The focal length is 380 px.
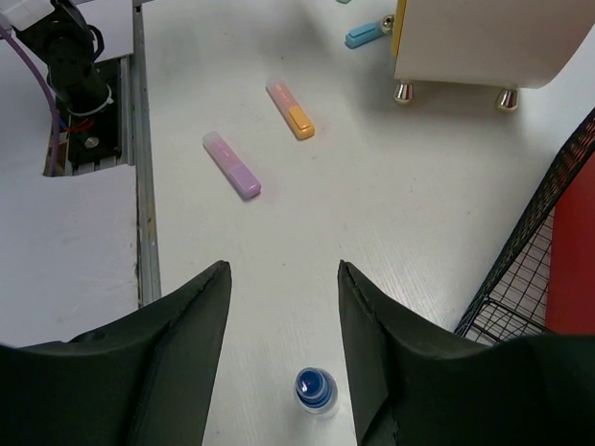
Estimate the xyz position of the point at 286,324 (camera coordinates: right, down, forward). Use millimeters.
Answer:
(-11, 100, 367)

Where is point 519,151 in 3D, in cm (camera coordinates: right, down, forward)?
(26.1, -8.4, 43.7)

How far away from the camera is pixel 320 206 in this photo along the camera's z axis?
0.43 m

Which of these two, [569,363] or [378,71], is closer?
[569,363]

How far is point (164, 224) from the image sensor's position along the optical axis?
44.2 centimetres

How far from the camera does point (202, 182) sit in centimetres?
46.6

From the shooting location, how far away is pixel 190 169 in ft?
1.57

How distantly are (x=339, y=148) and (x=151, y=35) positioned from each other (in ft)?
1.34

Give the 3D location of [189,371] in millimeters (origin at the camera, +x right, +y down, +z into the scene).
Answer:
(-27, 38, 94)

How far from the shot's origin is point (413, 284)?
37.4cm

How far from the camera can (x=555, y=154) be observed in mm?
429

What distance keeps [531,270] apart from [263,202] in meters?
0.29

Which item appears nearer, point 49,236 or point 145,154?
point 49,236

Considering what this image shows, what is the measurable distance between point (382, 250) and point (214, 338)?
0.975 feet

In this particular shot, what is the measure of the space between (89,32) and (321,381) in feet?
1.63

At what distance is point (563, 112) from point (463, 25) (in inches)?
8.17

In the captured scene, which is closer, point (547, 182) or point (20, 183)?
point (547, 182)

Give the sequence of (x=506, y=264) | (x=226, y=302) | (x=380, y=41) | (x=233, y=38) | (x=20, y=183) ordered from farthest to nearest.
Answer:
(x=233, y=38)
(x=380, y=41)
(x=20, y=183)
(x=506, y=264)
(x=226, y=302)

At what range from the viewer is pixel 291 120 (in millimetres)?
488

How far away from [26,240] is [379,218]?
421 millimetres

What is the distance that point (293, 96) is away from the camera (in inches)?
20.59

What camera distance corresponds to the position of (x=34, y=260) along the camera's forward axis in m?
0.44

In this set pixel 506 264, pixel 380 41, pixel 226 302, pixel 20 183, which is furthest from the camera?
pixel 380 41
